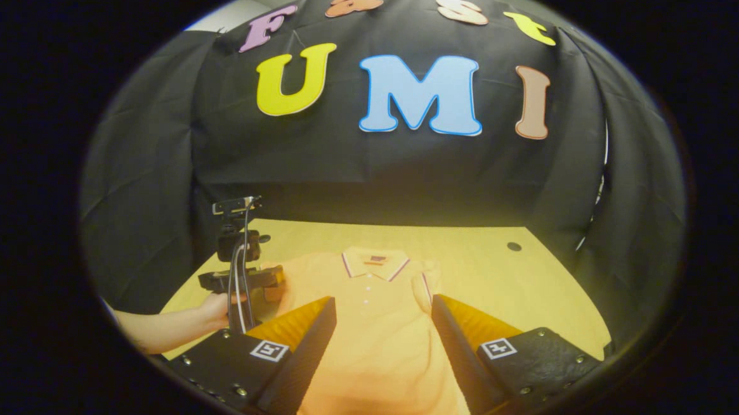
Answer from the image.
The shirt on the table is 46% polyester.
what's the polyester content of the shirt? 46%
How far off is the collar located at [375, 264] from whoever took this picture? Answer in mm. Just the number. 484
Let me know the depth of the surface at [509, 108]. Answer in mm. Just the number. 433
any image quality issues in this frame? It's a bit soft and hazy, with strong fisheye distortion and black corners.
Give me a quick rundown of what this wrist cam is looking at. A short-sleeved polo shirt is laid out on a table, with the gripper's two fingers reaching over it. On the left, a person's hand holds another device with a camera mounted on top. Dark cloth hangs behind the table with big colorful letters on it.
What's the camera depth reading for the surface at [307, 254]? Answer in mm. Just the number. 520
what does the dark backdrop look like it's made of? Black fabric
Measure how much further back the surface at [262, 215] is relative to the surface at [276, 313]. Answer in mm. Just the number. 383
